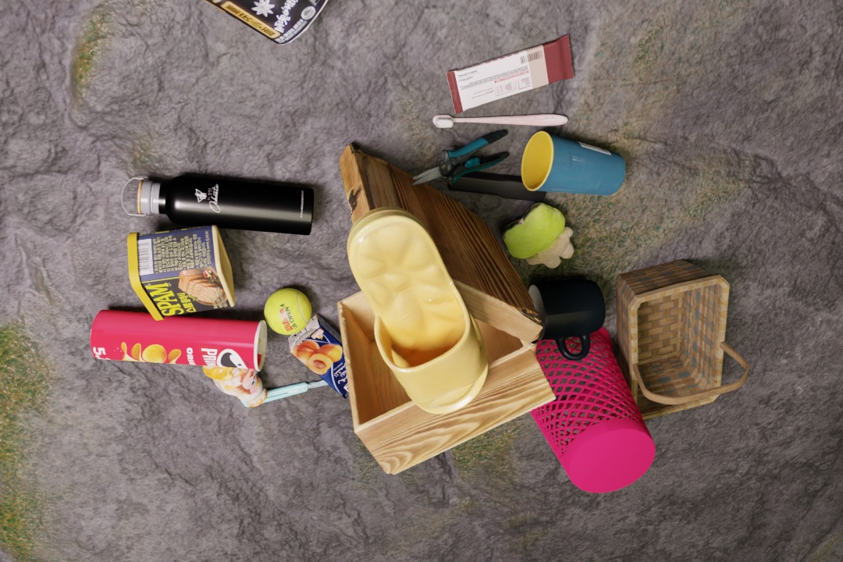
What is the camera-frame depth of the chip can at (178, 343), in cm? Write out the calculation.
Opposite edges: (90, 333), (266, 346)
Physical size parallel to the image plane ~ 24.0 cm
Size in pixels = sqrt((266 - 90)**2 + (346 - 333)**2) = 176 px
Focal length ~ 720 px
Depth = focal length * physical size / size in pixels = 720 * 24.0 / 176 = 98.2 cm
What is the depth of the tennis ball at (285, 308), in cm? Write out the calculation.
Opposite edges: (263, 312), (312, 312)
Physical size parallel to the image plane ~ 6.8 cm
Size in pixels = 312 - 263 = 49 px
Depth = focal length * physical size / size in pixels = 720 * 6.8 / 49 = 99.9 cm
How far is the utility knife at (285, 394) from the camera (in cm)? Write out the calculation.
Opposite edges: (244, 404), (323, 380)
Physical size parallel to the image plane ~ 12.9 cm
Size in pixels = sqrt((323 - 244)**2 + (404 - 380)**2) = 83 px
Depth = focal length * physical size / size in pixels = 720 * 12.9 / 83 = 111.9 cm
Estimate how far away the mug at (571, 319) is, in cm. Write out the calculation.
Opposite edges: (569, 277), (570, 360)
Physical size parallel to the image plane ~ 12.3 cm
Size in pixels = sqrt((570 - 569)**2 + (360 - 277)**2) = 83 px
Depth = focal length * physical size / size in pixels = 720 * 12.3 / 83 = 106.7 cm
